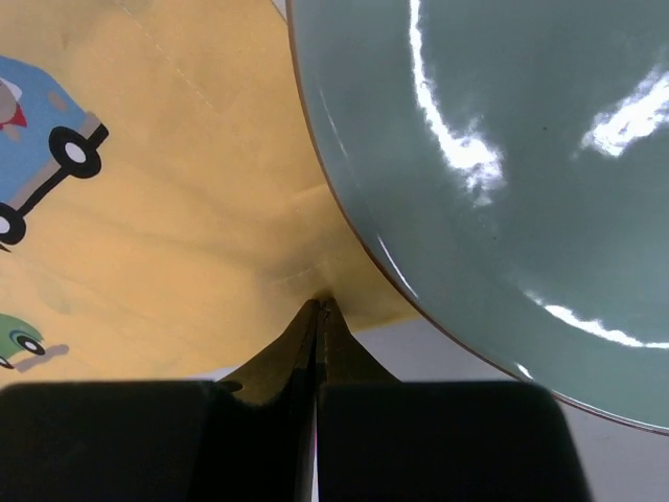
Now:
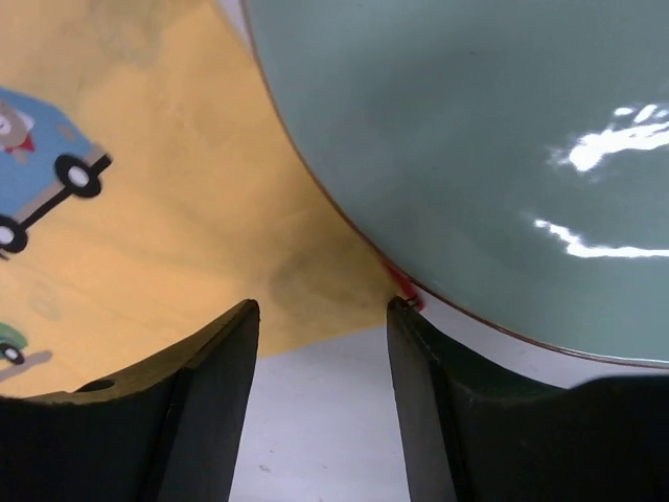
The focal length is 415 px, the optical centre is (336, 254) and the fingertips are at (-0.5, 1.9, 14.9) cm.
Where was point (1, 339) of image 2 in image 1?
[18, 332]
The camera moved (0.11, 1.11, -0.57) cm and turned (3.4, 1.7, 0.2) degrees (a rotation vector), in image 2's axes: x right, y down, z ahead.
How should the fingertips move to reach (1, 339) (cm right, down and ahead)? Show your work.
Match in image 1: (18, 332)
Lens distortion: small
Corrected for the turn = (18, 332) rotated by (-3.4, -1.7, -0.2) degrees = (-6, 361)
Shift in y = 361 - 339 = 22 px
Pixels from centre = 361 - 254 = 107 px
Depth = (focal length * move down - pixels from centre * move ahead) / shift = (415 * 1.11 - 107 * (-0.57)) / 22 = (460.65 - (-60.99)) / 22 = 521.64 / 22 = 23.7 cm
Right of the camera ≈ -19.4 cm
Down from the camera ≈ 4.9 cm
Offset = (right, down, depth) - fingertips = (-19.4, 4.9, 23.7) - (-0.5, 1.9, 14.9) = (-18.9, 3.0, 8.8) cm
Between the fingers? no
